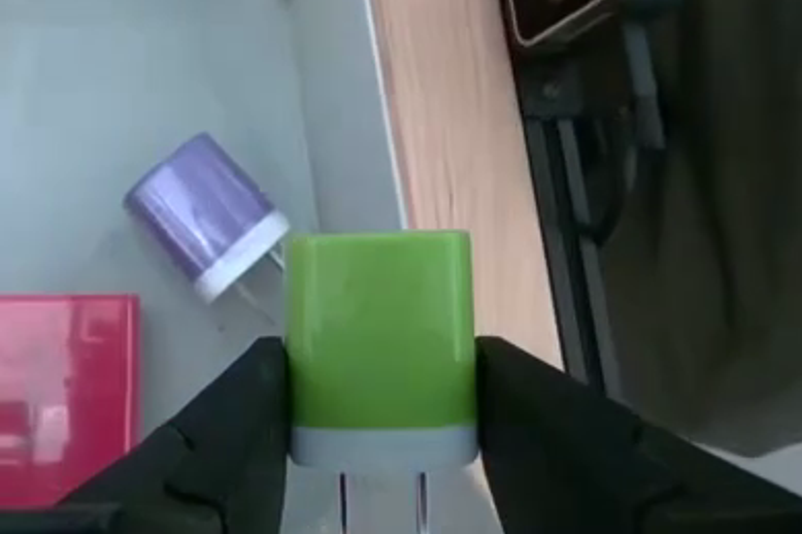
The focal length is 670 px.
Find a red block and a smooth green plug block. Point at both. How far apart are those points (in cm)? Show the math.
Red block: pixel (36, 359), depth ~ 15.5 cm
Smooth green plug block: pixel (380, 287), depth ~ 9.6 cm
Difference in the image plane ~ 7.7 cm
Depth difference = 15.5 - 9.6 = 5.9 cm
Straight-line distance = sqrt(difference in the image plane**2 + depth difference**2) = sqrt(7.7**2 + 5.9**2) = 9.7 cm
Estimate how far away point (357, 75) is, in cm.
16.3
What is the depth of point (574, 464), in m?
0.07
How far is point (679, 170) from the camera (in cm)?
49.6
